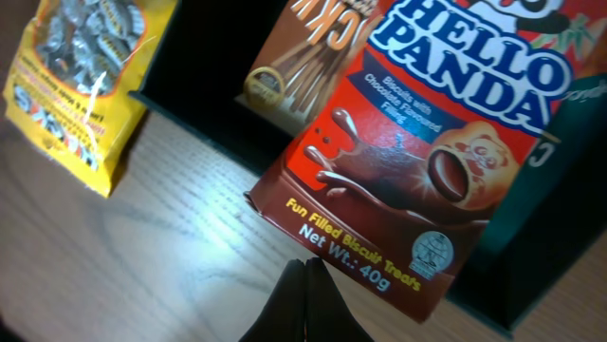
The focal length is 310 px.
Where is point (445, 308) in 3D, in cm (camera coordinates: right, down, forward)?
(9.9, 9.5, 20.8)

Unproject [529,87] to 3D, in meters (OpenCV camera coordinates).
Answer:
(0.071, -0.025, 0.095)

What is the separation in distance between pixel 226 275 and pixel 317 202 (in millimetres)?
170

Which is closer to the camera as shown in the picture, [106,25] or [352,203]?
[352,203]

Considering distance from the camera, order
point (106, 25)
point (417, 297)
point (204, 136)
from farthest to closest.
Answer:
point (106, 25), point (204, 136), point (417, 297)

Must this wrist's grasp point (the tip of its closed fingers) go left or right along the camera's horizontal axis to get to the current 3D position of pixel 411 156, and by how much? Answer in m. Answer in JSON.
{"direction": "right", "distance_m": 0.035}

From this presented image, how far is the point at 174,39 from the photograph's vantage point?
5.67 inches

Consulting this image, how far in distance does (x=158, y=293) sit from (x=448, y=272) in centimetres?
23.7

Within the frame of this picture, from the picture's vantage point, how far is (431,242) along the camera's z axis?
9.5 cm

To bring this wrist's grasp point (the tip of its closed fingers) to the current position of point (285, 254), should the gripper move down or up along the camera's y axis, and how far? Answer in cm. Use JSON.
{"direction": "down", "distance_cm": 2.7}

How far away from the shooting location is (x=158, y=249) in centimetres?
24.6

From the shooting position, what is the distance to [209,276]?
0.240 metres

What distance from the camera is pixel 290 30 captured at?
17.4 centimetres

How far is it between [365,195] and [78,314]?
0.308 metres

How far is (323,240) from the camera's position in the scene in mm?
96

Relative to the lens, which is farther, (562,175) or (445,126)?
(562,175)

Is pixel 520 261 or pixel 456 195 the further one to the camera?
pixel 520 261

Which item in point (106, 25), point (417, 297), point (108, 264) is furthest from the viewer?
point (108, 264)

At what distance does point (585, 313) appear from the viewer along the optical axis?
19.1 centimetres

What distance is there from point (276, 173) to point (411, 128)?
0.045 metres

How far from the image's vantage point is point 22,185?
10.44 inches

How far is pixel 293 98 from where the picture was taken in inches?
7.08

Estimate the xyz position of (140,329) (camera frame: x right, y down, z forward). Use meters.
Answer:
(-0.137, 0.137, 0.261)

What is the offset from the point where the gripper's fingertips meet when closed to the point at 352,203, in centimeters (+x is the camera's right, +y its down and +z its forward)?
(1.6, -2.4, 0.1)

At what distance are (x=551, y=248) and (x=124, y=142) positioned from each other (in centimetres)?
26.5

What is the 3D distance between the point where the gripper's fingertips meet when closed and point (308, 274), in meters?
0.015
